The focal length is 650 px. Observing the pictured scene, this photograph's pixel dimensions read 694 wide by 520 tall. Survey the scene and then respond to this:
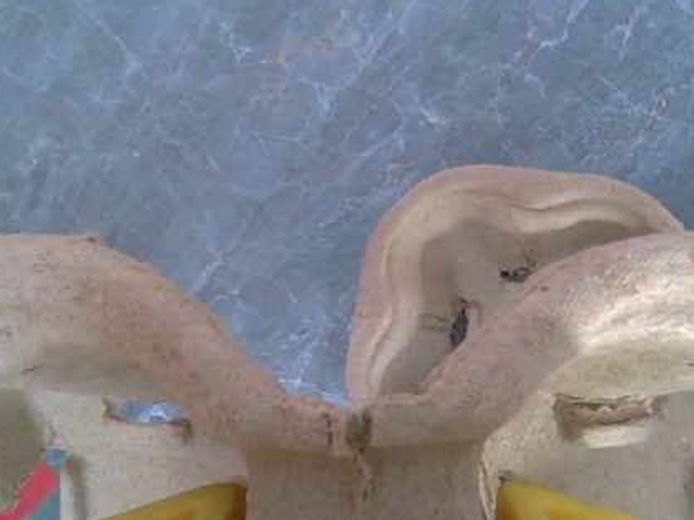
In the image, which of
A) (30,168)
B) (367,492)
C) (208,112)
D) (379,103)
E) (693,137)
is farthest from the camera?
(30,168)

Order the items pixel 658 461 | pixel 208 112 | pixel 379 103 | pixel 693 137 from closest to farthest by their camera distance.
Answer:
pixel 658 461 < pixel 693 137 < pixel 379 103 < pixel 208 112

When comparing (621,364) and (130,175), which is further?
(130,175)

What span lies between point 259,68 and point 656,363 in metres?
0.264

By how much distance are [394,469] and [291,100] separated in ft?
0.846

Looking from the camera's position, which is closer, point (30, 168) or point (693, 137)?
point (693, 137)

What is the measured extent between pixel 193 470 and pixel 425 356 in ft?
0.422

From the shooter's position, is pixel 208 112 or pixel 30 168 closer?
pixel 208 112

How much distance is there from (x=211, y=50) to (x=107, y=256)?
10.57 inches

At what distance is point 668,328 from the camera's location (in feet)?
0.269

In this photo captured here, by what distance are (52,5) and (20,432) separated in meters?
0.317

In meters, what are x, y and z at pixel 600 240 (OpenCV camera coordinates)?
(0.082, -0.006, 0.206)

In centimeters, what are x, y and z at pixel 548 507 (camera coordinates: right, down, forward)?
(2.5, 3.1, 8.0)

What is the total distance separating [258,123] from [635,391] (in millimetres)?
244

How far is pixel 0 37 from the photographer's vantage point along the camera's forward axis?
0.370 m

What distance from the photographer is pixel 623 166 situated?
25.8cm

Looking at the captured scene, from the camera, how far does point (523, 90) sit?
0.276 metres

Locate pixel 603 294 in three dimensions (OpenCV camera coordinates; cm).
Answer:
(3.0, 0.4, 7.5)

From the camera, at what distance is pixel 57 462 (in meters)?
0.122

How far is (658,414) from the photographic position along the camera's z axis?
110mm

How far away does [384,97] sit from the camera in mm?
295

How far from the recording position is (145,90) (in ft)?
1.097

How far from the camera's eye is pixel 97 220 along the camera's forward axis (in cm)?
33.0
